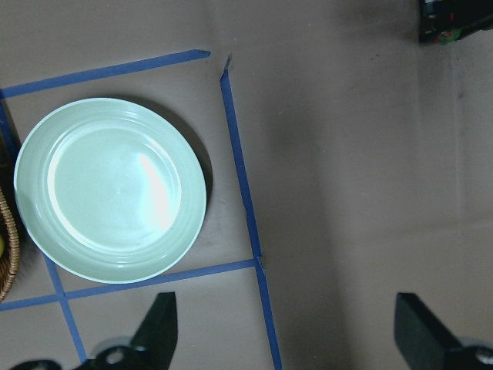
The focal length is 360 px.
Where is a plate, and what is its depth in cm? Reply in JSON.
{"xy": [110, 185], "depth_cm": 39.3}
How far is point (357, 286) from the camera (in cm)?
43.8
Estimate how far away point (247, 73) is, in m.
0.371
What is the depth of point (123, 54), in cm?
36.3
